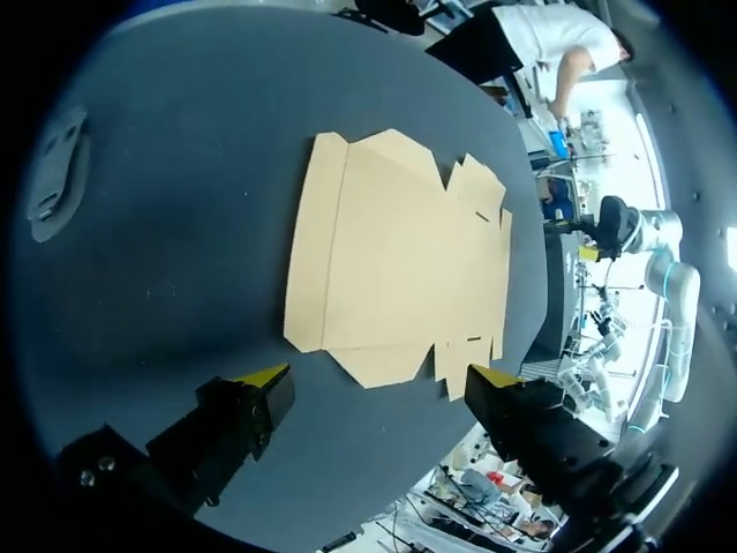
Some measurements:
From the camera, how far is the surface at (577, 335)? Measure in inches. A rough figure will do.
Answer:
109 in, roughly.
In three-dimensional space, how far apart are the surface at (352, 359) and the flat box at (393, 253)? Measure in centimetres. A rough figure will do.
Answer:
Roughly 11 cm.
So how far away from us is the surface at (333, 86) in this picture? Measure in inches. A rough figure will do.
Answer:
Roughly 8 in from the viewpoint.
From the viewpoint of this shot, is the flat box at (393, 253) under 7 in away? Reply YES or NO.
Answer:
NO.
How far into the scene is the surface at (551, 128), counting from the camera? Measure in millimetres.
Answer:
Maybe 1176 mm.
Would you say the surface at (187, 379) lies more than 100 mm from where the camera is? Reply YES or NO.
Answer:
YES.
